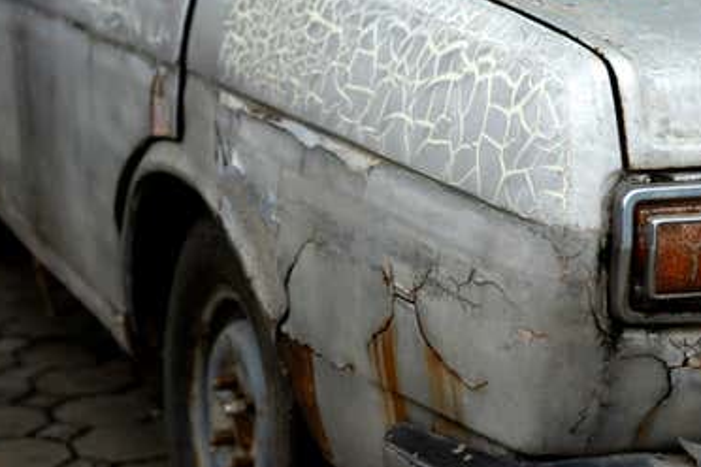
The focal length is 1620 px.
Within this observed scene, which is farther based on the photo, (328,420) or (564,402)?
(328,420)

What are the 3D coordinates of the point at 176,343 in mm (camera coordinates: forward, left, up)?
(3311, 354, -224)

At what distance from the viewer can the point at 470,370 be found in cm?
218

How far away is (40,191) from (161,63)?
1.07m

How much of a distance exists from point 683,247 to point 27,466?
247cm

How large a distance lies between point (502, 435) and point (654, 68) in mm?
524

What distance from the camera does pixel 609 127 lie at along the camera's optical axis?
206 centimetres

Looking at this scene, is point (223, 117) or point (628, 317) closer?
point (628, 317)

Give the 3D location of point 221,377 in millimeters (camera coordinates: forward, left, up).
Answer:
(3161, 251, -280)

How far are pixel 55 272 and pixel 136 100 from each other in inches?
41.0

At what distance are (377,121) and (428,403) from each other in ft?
1.38

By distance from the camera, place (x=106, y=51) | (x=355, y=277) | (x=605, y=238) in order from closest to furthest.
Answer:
(x=605, y=238), (x=355, y=277), (x=106, y=51)

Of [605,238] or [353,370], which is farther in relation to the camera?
[353,370]

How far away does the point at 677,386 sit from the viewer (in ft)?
6.95

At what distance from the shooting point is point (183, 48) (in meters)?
3.06

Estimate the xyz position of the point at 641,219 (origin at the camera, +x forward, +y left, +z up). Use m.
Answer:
(2.05, -0.37, 0.02)

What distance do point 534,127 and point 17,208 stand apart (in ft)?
8.54

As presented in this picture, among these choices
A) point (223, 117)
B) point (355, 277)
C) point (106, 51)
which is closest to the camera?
point (355, 277)

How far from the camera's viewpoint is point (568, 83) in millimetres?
2079

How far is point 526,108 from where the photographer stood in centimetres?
211

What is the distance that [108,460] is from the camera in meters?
4.14

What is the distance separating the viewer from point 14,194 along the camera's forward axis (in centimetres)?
444

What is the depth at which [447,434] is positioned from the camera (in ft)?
7.47
